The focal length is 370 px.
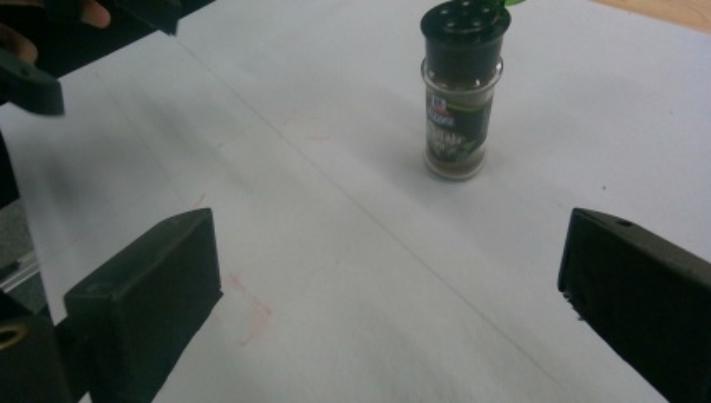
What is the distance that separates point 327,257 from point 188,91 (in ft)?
0.78

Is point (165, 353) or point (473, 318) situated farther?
point (473, 318)

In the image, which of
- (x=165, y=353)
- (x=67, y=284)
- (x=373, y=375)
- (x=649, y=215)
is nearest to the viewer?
(x=165, y=353)

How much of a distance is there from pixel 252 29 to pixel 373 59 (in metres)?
0.16

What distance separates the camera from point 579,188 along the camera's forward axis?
0.23m

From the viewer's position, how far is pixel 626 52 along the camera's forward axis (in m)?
0.29

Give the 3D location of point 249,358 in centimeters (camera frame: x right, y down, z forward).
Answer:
(-5.8, 8.7, 20.1)

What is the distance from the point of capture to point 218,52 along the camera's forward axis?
384 millimetres

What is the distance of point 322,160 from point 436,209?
0.09 metres

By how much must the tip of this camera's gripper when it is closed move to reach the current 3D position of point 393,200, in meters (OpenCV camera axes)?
(0.017, -0.007, 0.131)

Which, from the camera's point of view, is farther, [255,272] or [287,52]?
[287,52]

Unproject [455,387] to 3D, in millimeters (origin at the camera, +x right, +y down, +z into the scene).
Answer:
(49, 90, 176)

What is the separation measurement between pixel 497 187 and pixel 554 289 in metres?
0.07

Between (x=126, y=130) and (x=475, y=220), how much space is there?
314 millimetres

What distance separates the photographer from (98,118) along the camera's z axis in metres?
0.35

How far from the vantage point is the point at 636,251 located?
7.2cm

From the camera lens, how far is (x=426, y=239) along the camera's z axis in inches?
8.81

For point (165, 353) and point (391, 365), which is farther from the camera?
point (391, 365)

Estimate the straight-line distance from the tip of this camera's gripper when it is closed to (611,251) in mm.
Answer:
58

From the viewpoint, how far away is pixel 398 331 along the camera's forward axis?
0.641ft

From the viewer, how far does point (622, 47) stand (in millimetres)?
290

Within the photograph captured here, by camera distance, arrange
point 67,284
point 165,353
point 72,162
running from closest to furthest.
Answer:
point 165,353 → point 67,284 → point 72,162

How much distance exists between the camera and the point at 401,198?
0.24 meters

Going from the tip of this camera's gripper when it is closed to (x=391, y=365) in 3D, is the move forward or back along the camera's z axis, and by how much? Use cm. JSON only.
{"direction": "forward", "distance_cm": 7.4}

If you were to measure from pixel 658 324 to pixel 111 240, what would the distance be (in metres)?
0.30

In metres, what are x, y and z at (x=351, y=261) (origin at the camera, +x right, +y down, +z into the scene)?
(-0.002, 0.037, 0.224)

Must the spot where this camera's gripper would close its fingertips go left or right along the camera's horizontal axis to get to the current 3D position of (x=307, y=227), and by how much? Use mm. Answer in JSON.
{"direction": "left", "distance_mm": 40}
